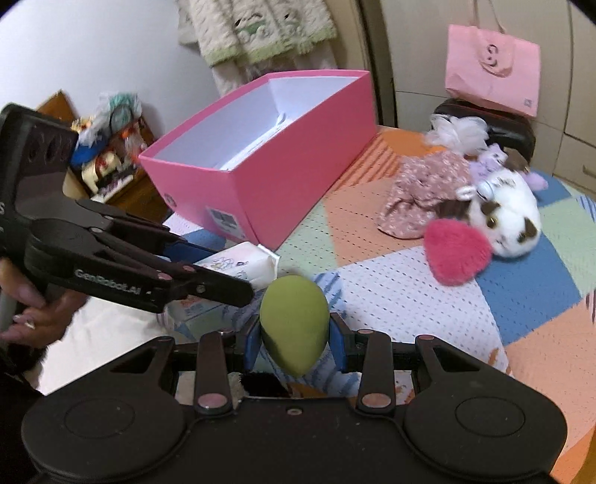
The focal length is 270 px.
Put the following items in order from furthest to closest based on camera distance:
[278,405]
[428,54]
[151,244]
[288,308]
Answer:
[428,54], [151,244], [288,308], [278,405]

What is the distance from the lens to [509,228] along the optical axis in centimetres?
17.7

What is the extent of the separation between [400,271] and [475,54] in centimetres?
83.6

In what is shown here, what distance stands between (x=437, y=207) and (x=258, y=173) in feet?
0.564

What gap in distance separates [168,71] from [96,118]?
49.3 cm

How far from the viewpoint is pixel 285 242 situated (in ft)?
0.973

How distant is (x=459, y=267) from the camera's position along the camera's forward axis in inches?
7.74

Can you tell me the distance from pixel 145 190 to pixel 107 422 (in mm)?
1190

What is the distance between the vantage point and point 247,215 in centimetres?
24.3

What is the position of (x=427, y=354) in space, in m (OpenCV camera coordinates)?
(0.041, 0.030, 0.075)

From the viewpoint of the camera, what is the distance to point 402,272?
0.237 meters

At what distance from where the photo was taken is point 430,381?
0.060 m

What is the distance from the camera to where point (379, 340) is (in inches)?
3.64

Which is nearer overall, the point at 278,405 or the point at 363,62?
the point at 278,405

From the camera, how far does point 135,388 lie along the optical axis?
0.054 m

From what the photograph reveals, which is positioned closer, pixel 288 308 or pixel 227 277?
pixel 288 308

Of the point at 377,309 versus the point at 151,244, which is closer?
the point at 151,244

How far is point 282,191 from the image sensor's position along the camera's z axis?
27.0 cm

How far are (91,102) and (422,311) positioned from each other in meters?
1.525

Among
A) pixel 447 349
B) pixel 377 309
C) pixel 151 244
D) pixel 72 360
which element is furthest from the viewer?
pixel 72 360

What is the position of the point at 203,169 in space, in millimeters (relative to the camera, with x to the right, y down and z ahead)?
(-78, -77, 222)

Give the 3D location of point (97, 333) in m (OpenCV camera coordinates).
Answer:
(-0.528, 0.203, 0.591)

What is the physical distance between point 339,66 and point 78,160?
4.133 feet
